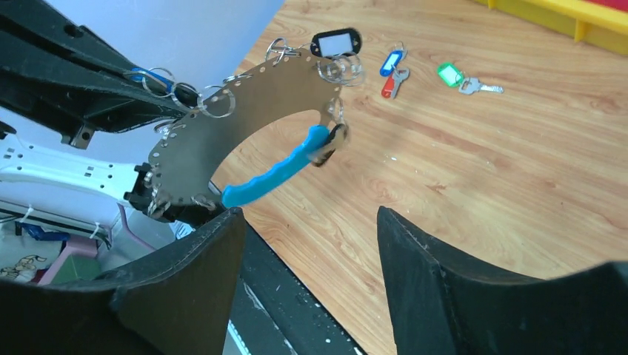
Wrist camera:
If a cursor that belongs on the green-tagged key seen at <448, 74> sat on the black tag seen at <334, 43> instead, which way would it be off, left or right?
left

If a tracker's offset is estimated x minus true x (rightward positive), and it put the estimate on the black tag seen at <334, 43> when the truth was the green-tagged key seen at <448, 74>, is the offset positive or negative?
negative

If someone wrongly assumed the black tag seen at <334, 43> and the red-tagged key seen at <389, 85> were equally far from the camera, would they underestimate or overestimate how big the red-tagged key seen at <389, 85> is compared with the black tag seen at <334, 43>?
underestimate

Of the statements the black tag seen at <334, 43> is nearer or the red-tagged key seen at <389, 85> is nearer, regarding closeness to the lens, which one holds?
the black tag is nearer

